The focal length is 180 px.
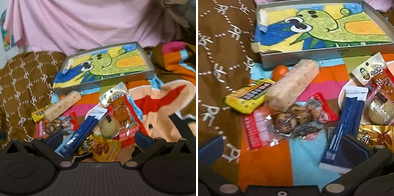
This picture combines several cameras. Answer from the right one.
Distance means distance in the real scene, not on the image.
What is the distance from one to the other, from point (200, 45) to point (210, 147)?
26.3 cm

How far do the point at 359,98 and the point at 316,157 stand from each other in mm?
131

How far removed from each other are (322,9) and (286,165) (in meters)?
0.477

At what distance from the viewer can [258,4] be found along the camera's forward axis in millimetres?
482

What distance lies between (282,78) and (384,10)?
19.71 inches

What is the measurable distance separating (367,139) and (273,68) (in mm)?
236

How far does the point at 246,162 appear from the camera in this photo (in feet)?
0.774

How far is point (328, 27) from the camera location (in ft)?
1.523

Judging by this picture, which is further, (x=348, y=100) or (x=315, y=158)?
(x=348, y=100)

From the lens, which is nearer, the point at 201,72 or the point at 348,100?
the point at 201,72

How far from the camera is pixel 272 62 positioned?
358mm

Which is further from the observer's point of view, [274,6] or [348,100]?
[274,6]

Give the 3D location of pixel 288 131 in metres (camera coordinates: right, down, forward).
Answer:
(-0.010, 0.049, 0.263)

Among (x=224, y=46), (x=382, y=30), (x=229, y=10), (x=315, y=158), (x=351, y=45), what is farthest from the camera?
(x=382, y=30)

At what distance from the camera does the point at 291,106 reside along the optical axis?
28.2 cm

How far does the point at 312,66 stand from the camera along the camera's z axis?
13.03 inches

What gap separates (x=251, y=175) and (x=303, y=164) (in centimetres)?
7.3

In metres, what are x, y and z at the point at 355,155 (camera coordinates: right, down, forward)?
(0.041, 0.040, 0.117)

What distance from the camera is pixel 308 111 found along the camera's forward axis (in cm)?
28.0

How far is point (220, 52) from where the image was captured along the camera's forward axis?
317 mm

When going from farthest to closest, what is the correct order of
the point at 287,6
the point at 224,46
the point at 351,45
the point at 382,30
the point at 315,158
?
the point at 287,6
the point at 382,30
the point at 351,45
the point at 224,46
the point at 315,158

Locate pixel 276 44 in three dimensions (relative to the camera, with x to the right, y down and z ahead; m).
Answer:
(-0.045, -0.125, 0.411)

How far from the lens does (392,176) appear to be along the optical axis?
0.207 ft
